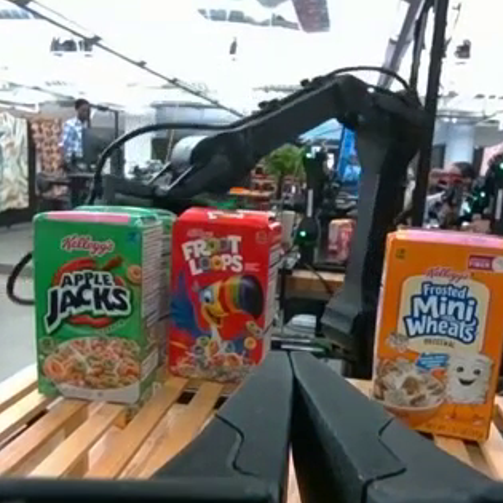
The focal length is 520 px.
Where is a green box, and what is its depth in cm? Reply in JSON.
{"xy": [99, 275], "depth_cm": 33.1}
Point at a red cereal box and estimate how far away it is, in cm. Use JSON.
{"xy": [227, 241], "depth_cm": 37.0}
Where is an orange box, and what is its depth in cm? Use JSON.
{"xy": [451, 269], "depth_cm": 30.3}
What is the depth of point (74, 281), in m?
0.33
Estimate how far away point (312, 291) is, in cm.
173.8
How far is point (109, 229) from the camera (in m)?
0.32
